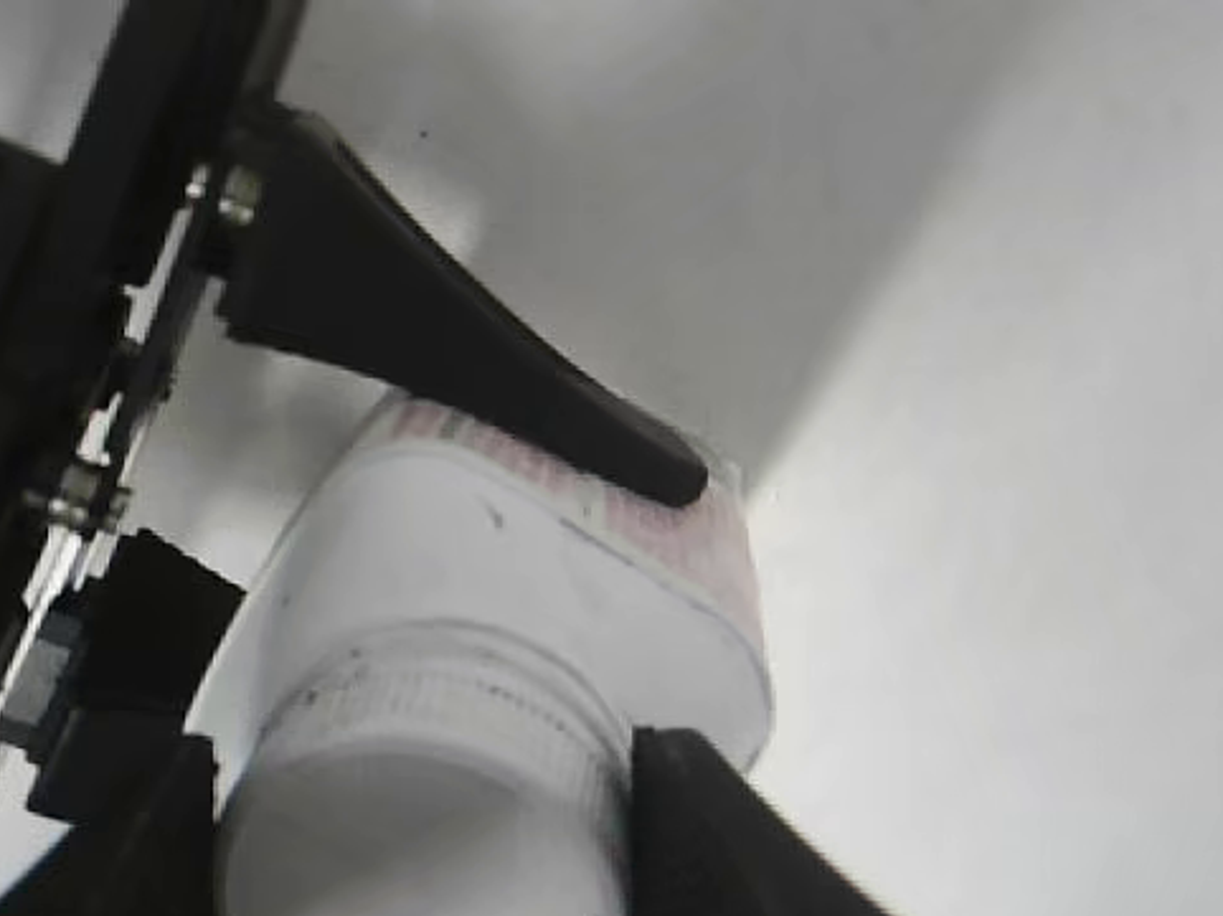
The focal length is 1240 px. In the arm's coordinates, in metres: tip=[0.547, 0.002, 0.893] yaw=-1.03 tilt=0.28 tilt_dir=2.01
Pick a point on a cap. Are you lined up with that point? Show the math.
Cap: at (419, 891)
Going straight down, the gripper lands at: (428, 823)
Error right in the picture ≈ 0.003 m
Error up in the picture ≈ 0.003 m
Picture right, in the arm's axes = (cos(yaw), sin(yaw)) = (cos(-1.03), sin(-1.03)) = (0.515, -0.857)
Picture up, in the arm's axes = (-sin(yaw), cos(yaw)) = (0.857, 0.515)
Move = error right × picture right + error up × picture up = 0.003 × (0.515, -0.857) + 0.003 × (0.857, 0.515) = (0.004, -0.001) m
Goal = tip + move = (0.547, 0.002) + (0.004, -0.001) = (0.551, 0.001) m
Length of the move = √(0.004² + (-0.001)²) = 0.004 m
Lined up (within 0.02 m)? 0.004 < 0.02, so yes
